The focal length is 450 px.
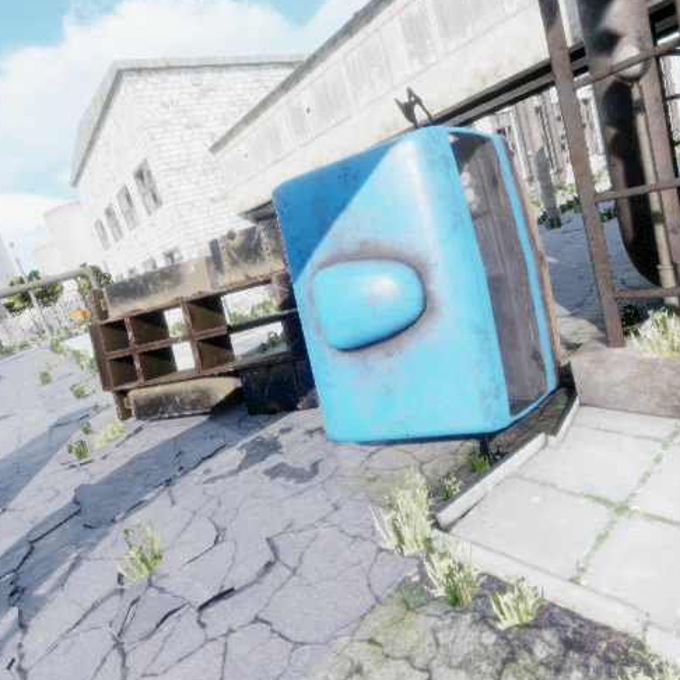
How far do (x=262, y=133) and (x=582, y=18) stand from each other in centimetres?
1862

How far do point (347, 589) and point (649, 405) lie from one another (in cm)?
339

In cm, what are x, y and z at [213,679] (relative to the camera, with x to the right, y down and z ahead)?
(-88, 233, 328)

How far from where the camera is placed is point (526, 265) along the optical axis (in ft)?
15.5

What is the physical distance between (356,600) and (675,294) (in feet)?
12.7

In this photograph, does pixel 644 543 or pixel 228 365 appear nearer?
pixel 644 543

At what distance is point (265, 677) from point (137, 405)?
695 centimetres

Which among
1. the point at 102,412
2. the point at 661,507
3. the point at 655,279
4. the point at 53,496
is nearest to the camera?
the point at 661,507

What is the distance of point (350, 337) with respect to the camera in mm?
4089

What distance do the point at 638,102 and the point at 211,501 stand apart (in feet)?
20.5

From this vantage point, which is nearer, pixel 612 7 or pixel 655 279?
pixel 612 7

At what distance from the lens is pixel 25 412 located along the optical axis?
14.3 metres

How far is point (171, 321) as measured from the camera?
2535cm

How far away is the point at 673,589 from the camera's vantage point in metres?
2.89

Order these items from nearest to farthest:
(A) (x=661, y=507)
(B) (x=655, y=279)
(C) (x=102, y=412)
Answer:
(A) (x=661, y=507) → (B) (x=655, y=279) → (C) (x=102, y=412)

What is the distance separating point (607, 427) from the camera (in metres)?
4.59

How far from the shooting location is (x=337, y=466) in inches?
215

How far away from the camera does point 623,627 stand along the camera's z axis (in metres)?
2.72

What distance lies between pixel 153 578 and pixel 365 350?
3022 mm

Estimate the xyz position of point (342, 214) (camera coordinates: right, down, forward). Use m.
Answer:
(0.02, -1.20, 4.16)

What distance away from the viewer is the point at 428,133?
384cm

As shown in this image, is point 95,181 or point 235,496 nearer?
point 235,496

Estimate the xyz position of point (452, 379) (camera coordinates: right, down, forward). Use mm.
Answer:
(1004, 340, 4055)
